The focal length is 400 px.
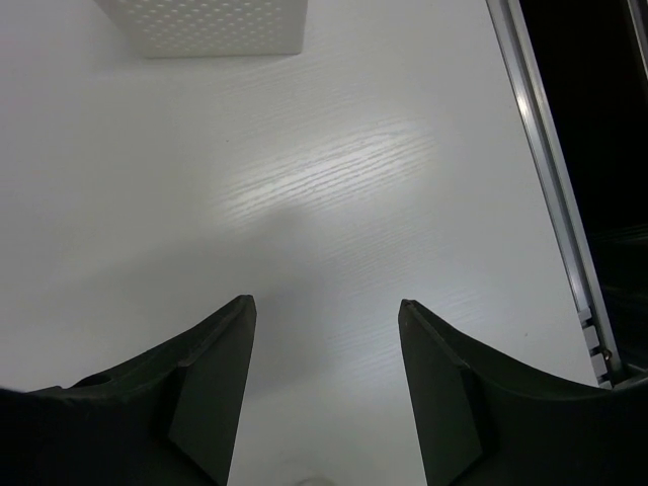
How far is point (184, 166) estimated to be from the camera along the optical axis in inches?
11.85

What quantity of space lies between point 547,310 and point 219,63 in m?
0.34

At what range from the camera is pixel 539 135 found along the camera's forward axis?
0.34m

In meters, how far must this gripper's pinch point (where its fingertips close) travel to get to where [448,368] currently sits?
0.07

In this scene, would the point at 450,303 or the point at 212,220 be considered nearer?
the point at 212,220

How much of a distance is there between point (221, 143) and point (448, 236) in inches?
7.72

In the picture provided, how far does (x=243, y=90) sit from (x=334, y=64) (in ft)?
0.24

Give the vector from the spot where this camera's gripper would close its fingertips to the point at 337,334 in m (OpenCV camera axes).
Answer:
(0.008, 0.050, 0.179)

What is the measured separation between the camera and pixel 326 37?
0.999ft

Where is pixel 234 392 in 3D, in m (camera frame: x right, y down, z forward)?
(-0.028, 0.042, 0.116)

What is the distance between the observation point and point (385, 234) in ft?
1.07

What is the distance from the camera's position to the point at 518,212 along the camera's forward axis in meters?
0.34

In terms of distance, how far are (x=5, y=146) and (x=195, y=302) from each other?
0.576ft

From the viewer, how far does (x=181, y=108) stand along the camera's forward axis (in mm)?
297

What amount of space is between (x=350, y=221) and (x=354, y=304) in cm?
6.8

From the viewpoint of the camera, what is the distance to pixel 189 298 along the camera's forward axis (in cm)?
31.1

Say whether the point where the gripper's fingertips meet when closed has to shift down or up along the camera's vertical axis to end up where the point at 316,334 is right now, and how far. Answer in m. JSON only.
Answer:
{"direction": "down", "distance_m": 0.049}

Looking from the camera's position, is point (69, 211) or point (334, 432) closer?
point (69, 211)

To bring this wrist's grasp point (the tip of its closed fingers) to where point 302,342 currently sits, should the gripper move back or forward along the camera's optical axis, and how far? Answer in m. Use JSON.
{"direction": "forward", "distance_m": 0.176}

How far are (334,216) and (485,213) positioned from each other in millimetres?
128

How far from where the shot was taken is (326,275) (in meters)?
0.32

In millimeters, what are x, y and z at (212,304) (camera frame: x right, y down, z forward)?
(-94, 44, 313)

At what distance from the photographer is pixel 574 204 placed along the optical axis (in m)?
0.35

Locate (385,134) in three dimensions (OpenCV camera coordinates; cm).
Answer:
(4.3, -9.1, 31.7)

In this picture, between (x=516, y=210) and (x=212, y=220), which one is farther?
(x=516, y=210)
